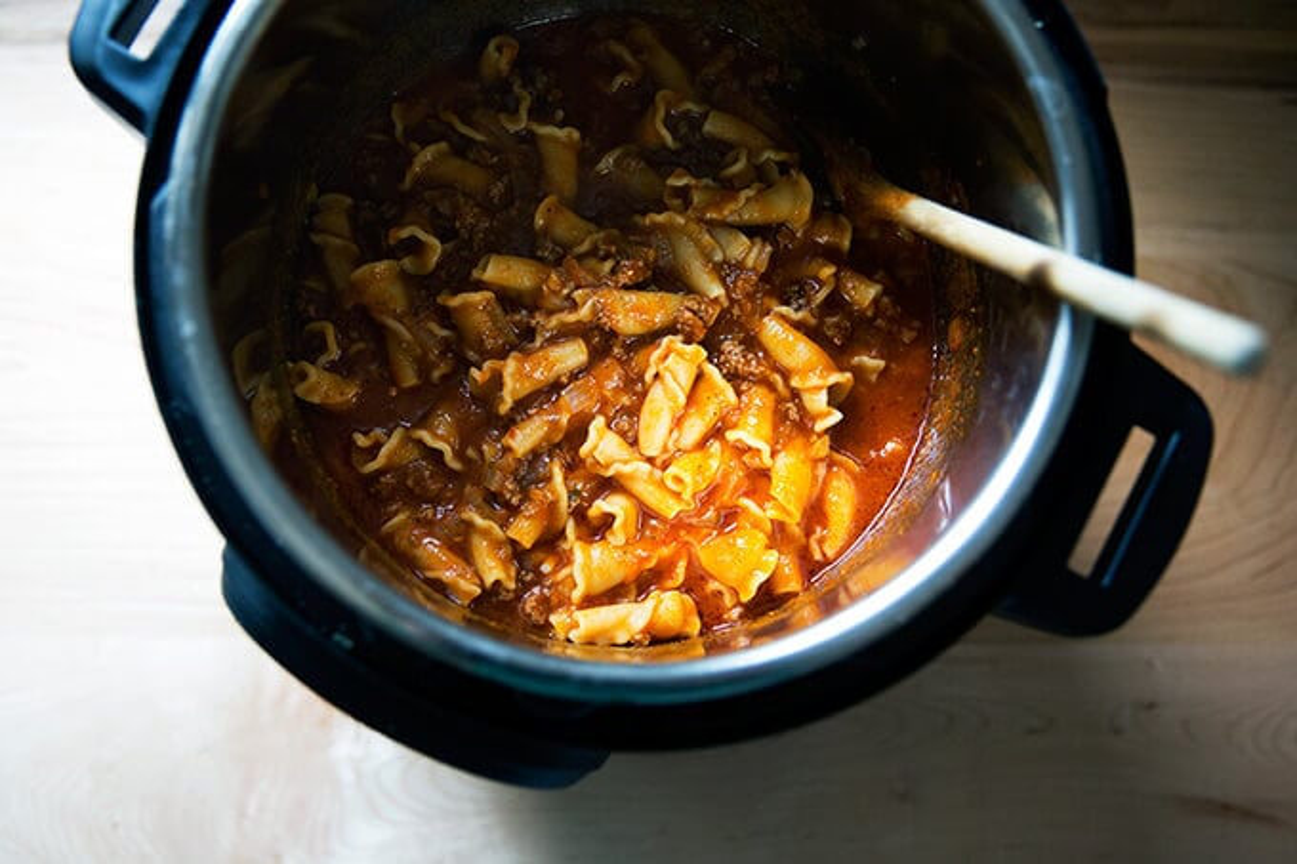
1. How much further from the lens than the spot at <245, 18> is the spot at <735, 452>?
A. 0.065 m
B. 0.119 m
B
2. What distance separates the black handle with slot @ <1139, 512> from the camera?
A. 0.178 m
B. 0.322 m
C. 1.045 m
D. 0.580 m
D
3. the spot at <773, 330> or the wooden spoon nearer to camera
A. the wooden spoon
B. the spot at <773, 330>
A
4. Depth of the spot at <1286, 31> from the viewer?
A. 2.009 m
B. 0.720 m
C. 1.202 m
B
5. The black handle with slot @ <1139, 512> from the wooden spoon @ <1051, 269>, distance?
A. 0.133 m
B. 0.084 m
B
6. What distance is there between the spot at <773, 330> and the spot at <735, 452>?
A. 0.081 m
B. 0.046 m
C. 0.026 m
B
